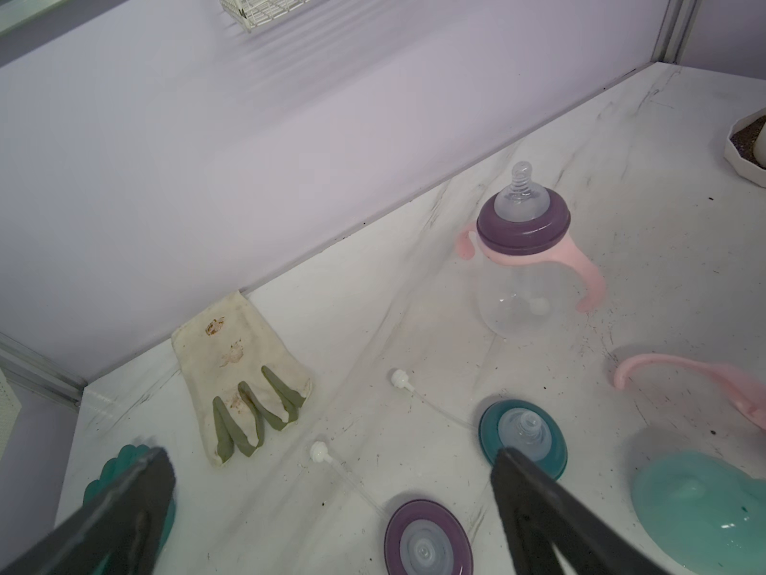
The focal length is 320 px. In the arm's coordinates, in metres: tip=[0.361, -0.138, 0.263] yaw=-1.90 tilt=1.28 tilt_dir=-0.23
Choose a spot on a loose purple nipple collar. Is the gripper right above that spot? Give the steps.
Loose purple nipple collar: at (427, 543)
Where the gripper would land: (435, 572)
Offset right in the image ≈ 0.001 m
Offset up in the image ≈ 0.014 m
Image right, in the arm's axes = (cos(yaw), sin(yaw)) = (cos(-1.90), sin(-1.90)) = (-0.323, -0.946)
Image up, in the arm's axes = (-sin(yaw), cos(yaw)) = (0.946, -0.323)
Move = offset right * image right + offset up * image up = 0.001 * (-0.323, -0.946) + 0.014 * (0.946, -0.323) = (0.013, -0.005) m
New position = tip + move = (0.361, -0.138) + (0.013, -0.005) = (0.374, -0.143) m
Length of the move = sqrt(0.013^2 + (-0.005)^2) = 0.014 m
Lined up (within 0.02 m)? 0.014 < 0.02, so yes
